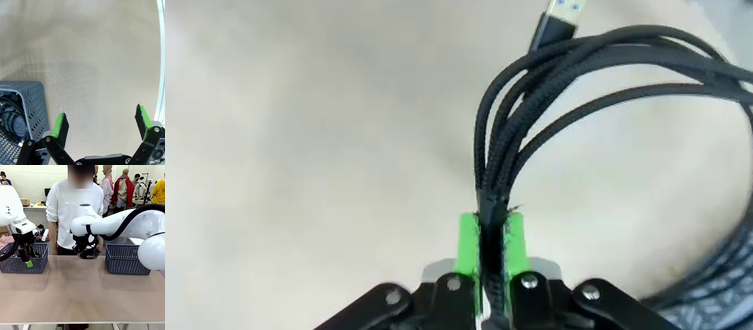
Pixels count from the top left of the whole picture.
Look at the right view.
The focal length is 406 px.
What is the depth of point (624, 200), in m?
0.289
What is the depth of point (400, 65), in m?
0.253
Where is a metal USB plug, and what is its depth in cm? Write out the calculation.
Position in the image: (558, 15)
Endpoints: (541, 15), (576, 28)
Apparent size = √((576 - 541)² + (28 - 15)²) = 37 px
Real size ≈ 1.2 cm
Depth = focal length × real size / apparent size = 406 × 1.2 / 37 = 13.2 cm
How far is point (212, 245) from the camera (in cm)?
27.6
